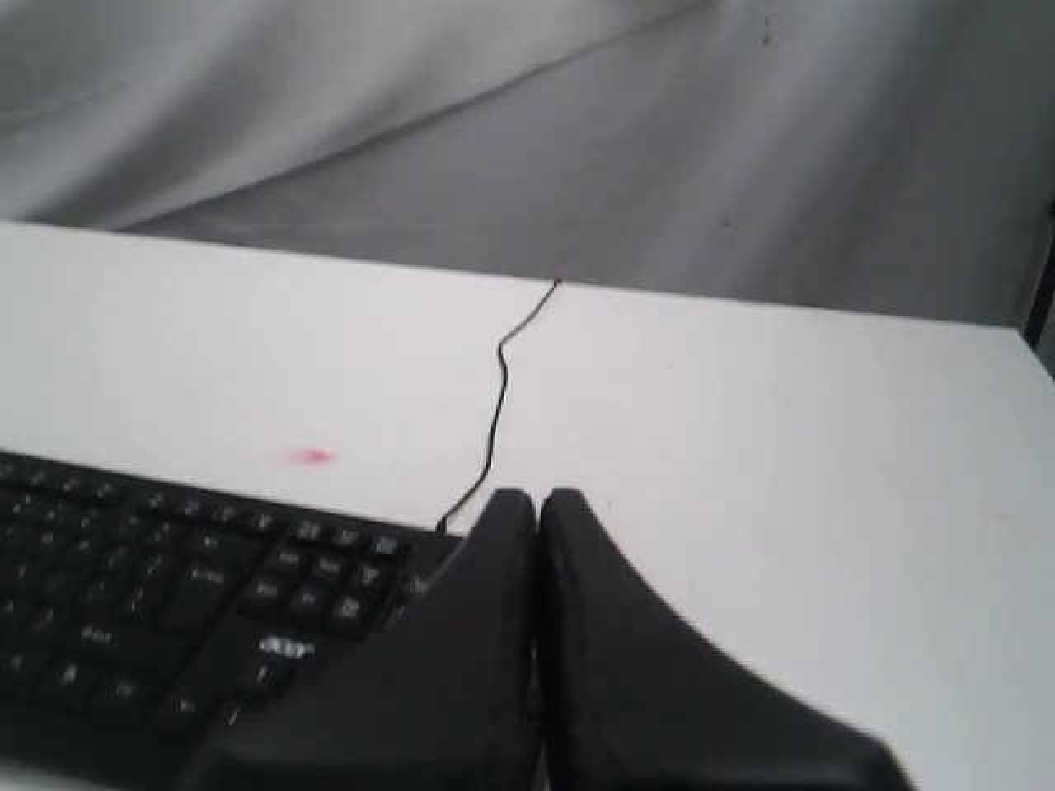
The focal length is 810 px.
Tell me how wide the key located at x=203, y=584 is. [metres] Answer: 0.031
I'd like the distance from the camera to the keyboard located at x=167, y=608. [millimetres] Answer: 332
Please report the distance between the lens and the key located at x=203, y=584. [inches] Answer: 13.5
